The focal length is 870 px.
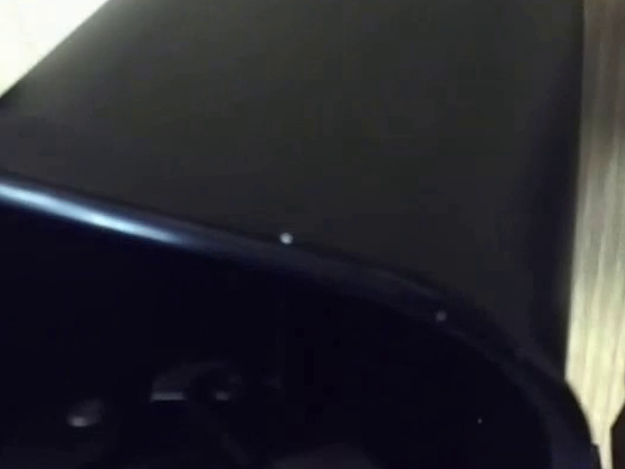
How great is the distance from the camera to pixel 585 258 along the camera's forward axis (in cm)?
30.3

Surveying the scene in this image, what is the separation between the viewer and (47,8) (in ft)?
0.99

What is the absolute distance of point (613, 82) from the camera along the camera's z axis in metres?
0.26

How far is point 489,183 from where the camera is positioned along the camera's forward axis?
0.14 meters

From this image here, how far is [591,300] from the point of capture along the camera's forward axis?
314mm

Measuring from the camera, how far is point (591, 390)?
13.54 inches

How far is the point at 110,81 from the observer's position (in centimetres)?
14.8

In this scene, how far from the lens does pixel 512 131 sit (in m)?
0.15
